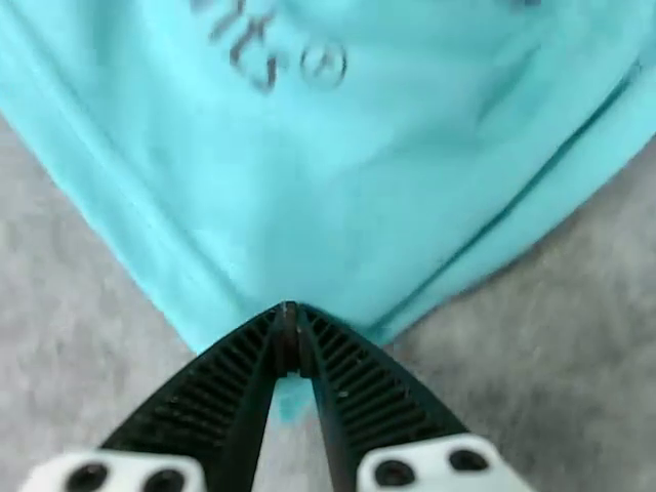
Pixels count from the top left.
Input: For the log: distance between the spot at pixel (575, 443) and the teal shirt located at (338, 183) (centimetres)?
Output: approx. 10.5 centimetres
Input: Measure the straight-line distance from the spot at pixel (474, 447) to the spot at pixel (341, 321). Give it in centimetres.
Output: approx. 5.3 centimetres
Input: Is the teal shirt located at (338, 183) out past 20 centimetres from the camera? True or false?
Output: false
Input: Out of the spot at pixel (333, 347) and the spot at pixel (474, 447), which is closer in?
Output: the spot at pixel (474, 447)
